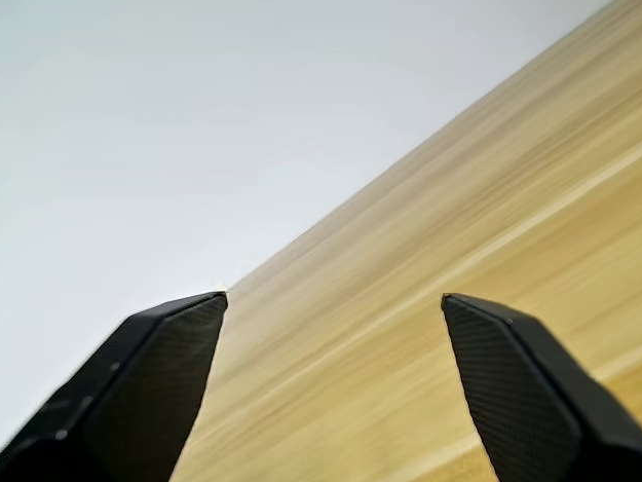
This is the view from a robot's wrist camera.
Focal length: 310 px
- Quick one: depth of point column 493, row 309? Roughly is fine.
- about 74 mm
- Range to point column 40, row 273? Roughly is fine.
- about 566 mm
- how about point column 370, row 285, is it farther than 500 mm from the camera
(Y/N)
- N
- Point column 339, row 182 and point column 505, row 334: which one is nearer to the camera?
- point column 505, row 334
- Estimate, in the real 3D scene, the distance from point column 339, row 182 to point column 505, row 334. Roughly is fine.
- about 499 mm
- Work out how far point column 292, row 59 is from the camera's viewpoint. Roughly is fine.
- about 488 mm
- Range to point column 325, row 87? Roughly is fine.
- about 501 mm
- If you stretched a string from point column 40, row 273 straight to point column 370, row 285, how long would it be? Roughly is fine.
- about 608 mm
